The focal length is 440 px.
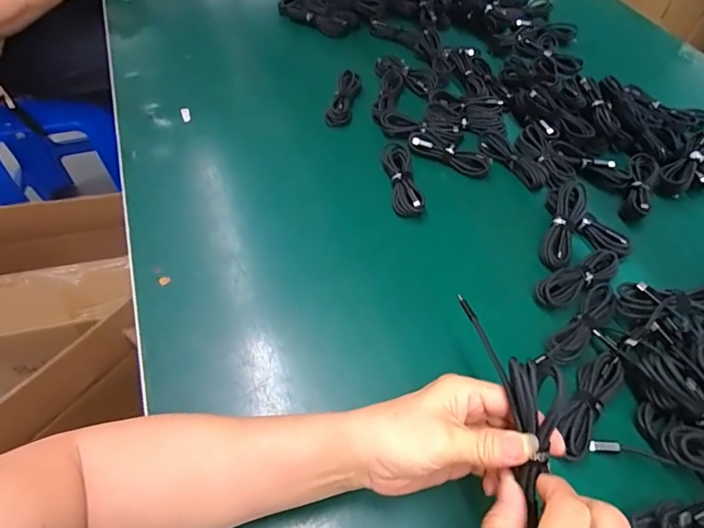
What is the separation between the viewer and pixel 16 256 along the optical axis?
3.420ft

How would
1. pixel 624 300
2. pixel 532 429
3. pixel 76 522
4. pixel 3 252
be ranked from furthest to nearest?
pixel 3 252
pixel 624 300
pixel 76 522
pixel 532 429

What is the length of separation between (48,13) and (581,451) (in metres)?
1.007

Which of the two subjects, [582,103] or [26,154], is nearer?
[582,103]

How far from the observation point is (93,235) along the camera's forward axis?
107.9 cm

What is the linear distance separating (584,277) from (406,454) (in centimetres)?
29.8

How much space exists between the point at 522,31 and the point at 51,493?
87.3cm

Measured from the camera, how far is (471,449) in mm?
257

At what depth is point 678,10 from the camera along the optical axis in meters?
1.738

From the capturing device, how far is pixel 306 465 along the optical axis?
28.7cm

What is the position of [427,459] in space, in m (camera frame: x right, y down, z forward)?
(0.046, 0.116, 0.264)

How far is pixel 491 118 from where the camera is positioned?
60.3 centimetres

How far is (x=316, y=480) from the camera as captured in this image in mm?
291

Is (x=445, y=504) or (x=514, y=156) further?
(x=514, y=156)

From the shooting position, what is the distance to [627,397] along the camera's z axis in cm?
39.0

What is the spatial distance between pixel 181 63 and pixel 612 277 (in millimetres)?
678

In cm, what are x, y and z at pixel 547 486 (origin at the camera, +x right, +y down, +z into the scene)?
(10.6, 11.9, 23.4)

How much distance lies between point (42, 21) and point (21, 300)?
50.3 centimetres

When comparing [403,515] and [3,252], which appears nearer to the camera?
[403,515]

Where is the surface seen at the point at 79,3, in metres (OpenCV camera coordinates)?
(-0.481, -0.465, 0.797)

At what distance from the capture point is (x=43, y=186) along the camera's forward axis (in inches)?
54.99

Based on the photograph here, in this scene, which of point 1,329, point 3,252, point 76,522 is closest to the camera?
point 76,522

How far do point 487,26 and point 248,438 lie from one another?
74.2 centimetres
